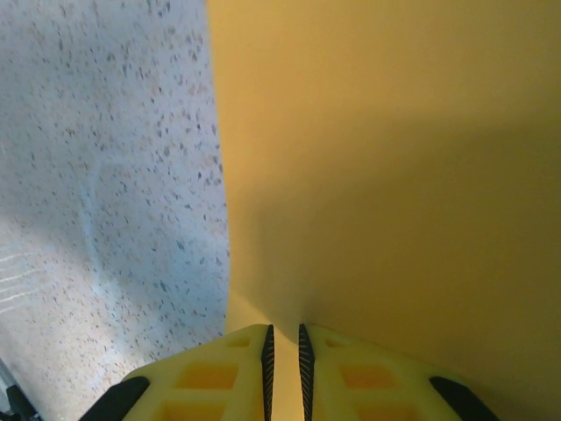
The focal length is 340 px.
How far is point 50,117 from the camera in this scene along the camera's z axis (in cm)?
17.9

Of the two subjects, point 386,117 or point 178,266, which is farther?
point 178,266

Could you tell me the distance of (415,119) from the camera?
0.219ft

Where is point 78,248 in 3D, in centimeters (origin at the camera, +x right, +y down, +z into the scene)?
(-11.7, 2.0, 19.6)

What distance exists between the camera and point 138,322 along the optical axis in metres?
0.169

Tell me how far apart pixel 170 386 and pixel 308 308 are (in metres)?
0.043

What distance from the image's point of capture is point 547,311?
0.202 feet

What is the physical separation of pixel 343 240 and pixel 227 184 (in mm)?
42

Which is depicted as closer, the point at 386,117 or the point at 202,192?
the point at 386,117

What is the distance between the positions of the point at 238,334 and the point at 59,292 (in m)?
0.214

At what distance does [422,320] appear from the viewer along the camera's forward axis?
7.6 cm

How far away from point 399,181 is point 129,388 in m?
0.064

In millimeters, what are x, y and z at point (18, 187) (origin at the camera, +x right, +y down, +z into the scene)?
(-186, -19, 240)

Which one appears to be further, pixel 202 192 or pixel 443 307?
pixel 202 192

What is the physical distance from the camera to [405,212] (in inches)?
2.85

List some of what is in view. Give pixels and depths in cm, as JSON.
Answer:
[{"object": "sheet", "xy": [394, 174], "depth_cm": 7.2}]

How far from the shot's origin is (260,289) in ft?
0.339

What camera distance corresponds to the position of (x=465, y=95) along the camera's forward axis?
0.200ft
